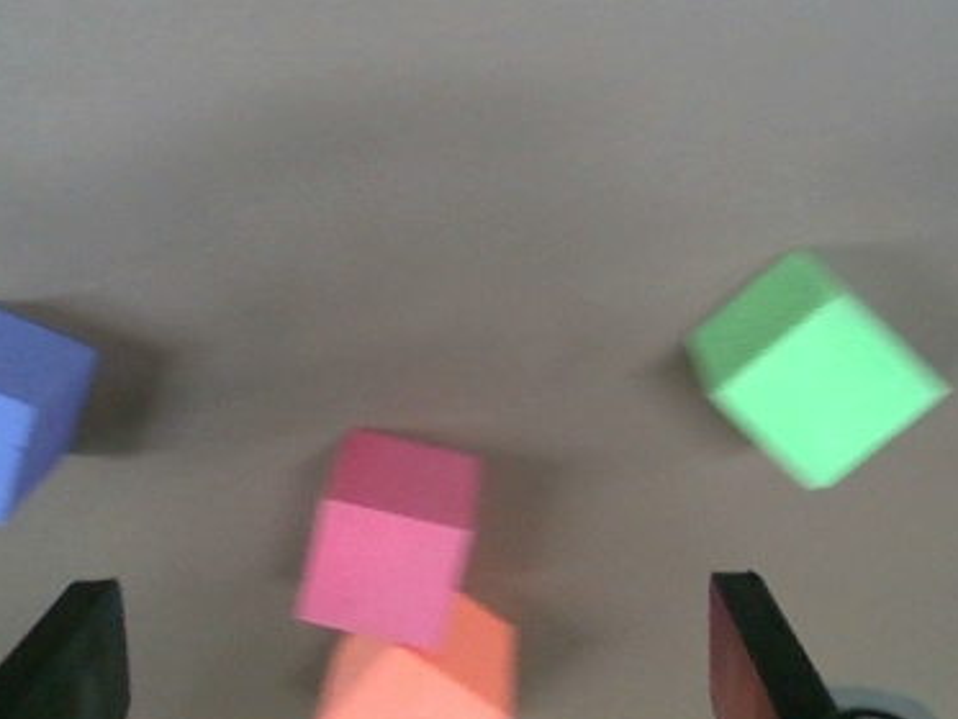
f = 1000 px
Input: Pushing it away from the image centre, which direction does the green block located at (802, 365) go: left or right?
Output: Right
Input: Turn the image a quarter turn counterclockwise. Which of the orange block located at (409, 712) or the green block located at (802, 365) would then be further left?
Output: The green block
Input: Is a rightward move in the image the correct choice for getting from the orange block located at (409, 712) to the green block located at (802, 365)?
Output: Yes
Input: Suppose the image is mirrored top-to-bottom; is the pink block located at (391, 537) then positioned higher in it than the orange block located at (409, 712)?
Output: No
